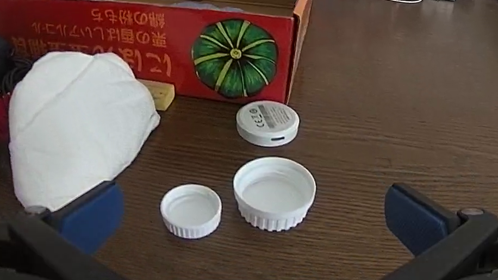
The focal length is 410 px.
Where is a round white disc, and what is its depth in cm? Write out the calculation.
Pixel: (268, 123)
Edges: (236, 123), (299, 123)
Size in pixels = 299 - 236 = 63 px
Real size ≈ 4.1 cm
Distance from the camera = focal length · real size / size in pixels = 410 · 4.1 / 63 = 26.7 cm
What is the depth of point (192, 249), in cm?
18.1
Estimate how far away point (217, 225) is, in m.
0.20
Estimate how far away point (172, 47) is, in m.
0.28
